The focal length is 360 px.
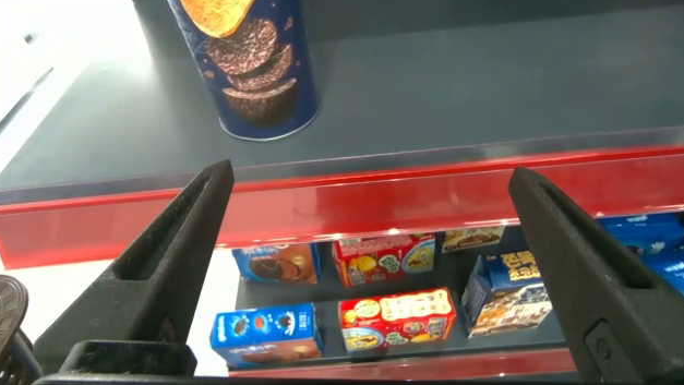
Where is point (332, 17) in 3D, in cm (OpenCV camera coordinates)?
(-0.9, -15.5, 31.6)

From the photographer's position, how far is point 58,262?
21.5cm

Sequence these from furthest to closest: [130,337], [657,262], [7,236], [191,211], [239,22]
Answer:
1. [657,262]
2. [7,236]
3. [239,22]
4. [191,211]
5. [130,337]

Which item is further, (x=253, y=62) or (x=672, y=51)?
(x=672, y=51)

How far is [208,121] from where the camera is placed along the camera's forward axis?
9.20 inches

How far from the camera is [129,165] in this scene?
0.21 m

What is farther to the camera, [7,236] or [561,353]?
[561,353]

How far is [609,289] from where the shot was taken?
0.257 ft

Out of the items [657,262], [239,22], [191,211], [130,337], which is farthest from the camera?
[657,262]

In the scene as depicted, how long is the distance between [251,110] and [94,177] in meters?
0.10

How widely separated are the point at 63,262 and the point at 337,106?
19.6 centimetres

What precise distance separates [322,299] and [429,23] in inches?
16.59

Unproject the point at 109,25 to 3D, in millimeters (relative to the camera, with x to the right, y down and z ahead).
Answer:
(-227, -163, 346)

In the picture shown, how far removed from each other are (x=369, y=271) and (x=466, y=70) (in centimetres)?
37.1

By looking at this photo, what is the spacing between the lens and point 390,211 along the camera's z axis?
204 millimetres

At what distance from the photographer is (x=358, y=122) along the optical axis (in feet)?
0.72

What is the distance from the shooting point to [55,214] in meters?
0.20

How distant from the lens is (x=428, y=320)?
17.89 inches

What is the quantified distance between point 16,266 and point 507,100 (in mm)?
318

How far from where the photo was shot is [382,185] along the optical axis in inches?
7.77

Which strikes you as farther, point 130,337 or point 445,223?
point 445,223

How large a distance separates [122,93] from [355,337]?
379 mm

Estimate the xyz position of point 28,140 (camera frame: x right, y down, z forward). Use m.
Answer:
(-0.211, -0.035, 0.238)
